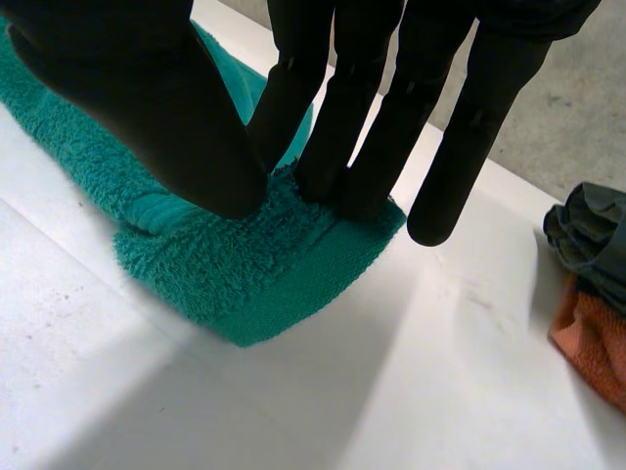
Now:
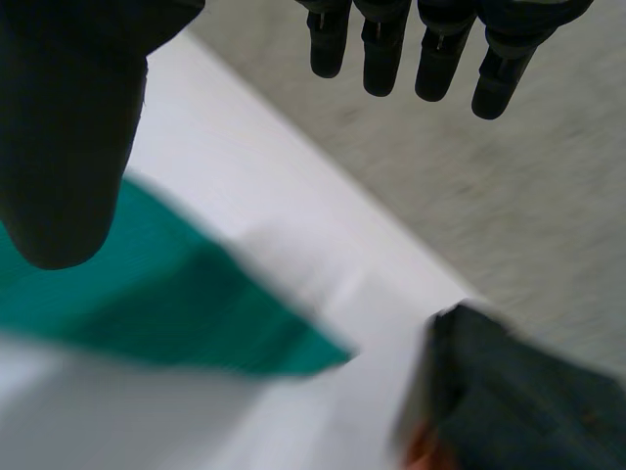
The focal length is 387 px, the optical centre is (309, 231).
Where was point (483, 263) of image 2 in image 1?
[589, 176]
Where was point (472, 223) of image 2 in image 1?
[569, 134]
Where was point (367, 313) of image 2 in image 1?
[476, 217]
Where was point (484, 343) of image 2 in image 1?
[624, 199]
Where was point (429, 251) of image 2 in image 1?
[524, 175]
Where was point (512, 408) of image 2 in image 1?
out of view
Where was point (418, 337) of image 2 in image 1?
[535, 239]
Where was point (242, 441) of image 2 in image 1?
[386, 296]
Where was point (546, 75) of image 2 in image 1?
out of view
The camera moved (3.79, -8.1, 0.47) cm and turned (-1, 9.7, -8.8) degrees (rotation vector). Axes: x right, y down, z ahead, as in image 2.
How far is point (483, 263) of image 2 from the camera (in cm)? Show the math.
Same point in image 1: (589, 176)
Lens distortion: small
Corrected for the turn = (589, 176) rotated by (1, -9.7, 8.8) degrees = (505, 209)
Disparity in y = 209 − 263 = -54 px
Pixels from centre = 209 − 231 = -22 px
Depth = (focal length × move down − pixels from centre × move ahead) / disparity = (387 × (-8.1) − (-22) × 0.47) / (-54) = (-3134.7 − (-10.34)) / (-54) = -3124.36 / (-54) = 57.9 cm
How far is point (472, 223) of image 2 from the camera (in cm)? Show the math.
Same point in image 1: (569, 134)
Lens distortion: small
Corrected for the turn = (569, 134) rotated by (1, -9.7, 8.8) degrees = (495, 169)
Disparity in y = 169 − 223 = -54 px
Pixels from centre = 169 − 231 = -62 px
Depth = (focal length × move down − pixels from centre × move ahead) / disparity = (387 × (-8.1) − (-62) × 0.47) / (-54) = (-3134.7 − (-29.14)) / (-54) = -3105.56 / (-54) = 57.5 cm
